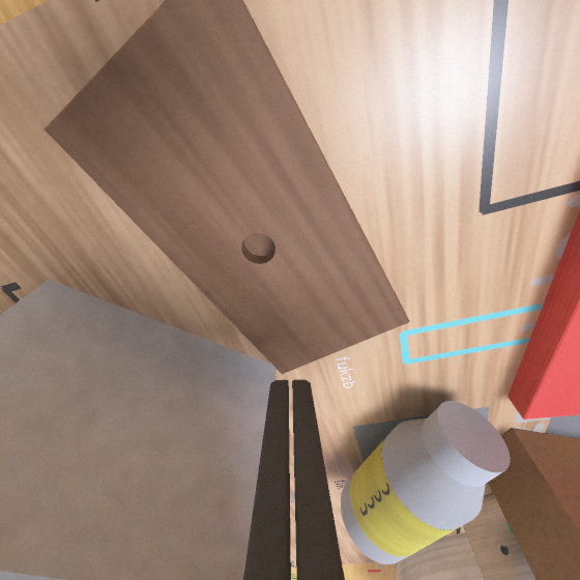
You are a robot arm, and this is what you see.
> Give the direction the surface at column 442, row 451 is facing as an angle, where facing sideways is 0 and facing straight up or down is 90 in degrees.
26°.
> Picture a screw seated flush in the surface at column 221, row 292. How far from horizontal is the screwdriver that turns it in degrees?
90°.
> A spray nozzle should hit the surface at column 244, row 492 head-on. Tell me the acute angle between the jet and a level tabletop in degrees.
0°.
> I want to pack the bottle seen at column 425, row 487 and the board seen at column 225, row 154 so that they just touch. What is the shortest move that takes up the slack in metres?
0.049m.
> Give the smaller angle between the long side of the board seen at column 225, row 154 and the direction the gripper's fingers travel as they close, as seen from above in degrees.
58°.
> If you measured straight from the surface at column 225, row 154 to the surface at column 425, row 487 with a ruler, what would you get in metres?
0.145m.
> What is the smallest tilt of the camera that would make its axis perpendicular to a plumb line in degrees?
56°.
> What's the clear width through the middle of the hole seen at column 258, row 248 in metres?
0.011m.
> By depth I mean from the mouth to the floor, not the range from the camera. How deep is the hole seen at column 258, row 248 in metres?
0.005m.
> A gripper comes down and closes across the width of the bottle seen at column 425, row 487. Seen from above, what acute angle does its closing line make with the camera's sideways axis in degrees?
14°.
